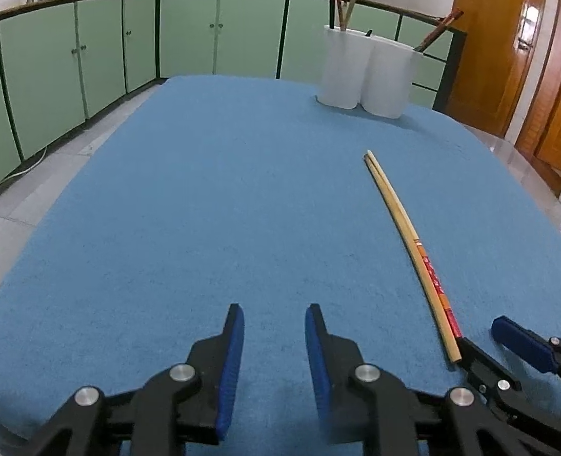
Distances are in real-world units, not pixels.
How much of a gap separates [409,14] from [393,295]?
211.2 centimetres

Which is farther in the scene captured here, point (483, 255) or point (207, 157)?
point (207, 157)

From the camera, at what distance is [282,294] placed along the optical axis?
0.608ft

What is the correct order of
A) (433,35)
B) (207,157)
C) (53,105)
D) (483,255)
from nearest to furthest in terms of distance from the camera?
(483,255) < (207,157) < (433,35) < (53,105)

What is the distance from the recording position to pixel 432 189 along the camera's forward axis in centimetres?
30.8

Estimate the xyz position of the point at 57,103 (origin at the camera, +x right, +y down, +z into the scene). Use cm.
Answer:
(-109.5, -62.5, 118.0)

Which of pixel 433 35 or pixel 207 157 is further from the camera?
pixel 433 35

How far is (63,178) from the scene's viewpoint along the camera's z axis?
3.585 ft

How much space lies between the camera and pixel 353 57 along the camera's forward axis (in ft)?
1.325

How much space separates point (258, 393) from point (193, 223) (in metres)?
0.131

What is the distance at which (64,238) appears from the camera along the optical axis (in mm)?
195

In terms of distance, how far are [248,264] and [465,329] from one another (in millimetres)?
152

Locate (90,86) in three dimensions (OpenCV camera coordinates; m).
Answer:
(-1.047, -0.795, 1.392)

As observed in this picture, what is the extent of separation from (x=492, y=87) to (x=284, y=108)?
278.5 centimetres

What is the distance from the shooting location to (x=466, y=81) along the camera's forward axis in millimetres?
2189

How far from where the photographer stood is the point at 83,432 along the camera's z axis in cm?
4.9

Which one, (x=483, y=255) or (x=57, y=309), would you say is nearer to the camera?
(x=57, y=309)

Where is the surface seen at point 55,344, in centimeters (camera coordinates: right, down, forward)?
(-12.6, 6.4, 13.4)

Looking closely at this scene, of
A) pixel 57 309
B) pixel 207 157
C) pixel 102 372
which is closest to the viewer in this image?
pixel 102 372

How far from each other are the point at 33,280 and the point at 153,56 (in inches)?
92.21

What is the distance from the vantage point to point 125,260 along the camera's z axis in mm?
189

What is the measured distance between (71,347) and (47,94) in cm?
154.5

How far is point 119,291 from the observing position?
0.170m
